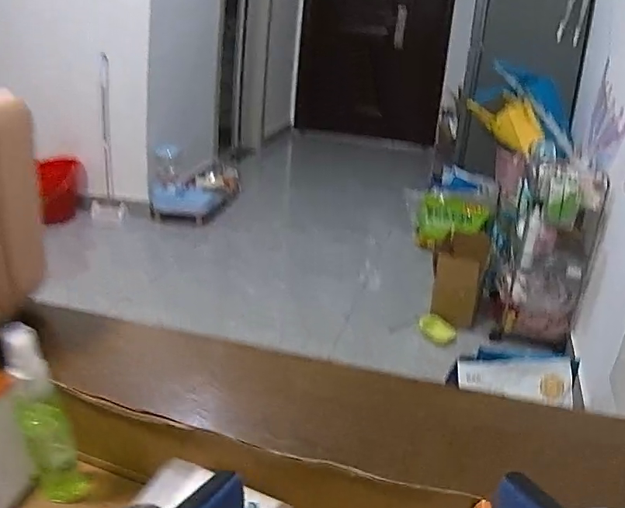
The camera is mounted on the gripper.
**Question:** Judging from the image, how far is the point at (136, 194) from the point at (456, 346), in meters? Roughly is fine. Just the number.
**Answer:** 1.8

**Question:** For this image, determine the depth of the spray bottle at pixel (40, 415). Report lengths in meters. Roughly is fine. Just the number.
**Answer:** 0.3

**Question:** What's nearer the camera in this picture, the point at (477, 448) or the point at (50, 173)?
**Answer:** point at (477, 448)

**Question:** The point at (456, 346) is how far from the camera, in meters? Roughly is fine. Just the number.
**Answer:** 1.9

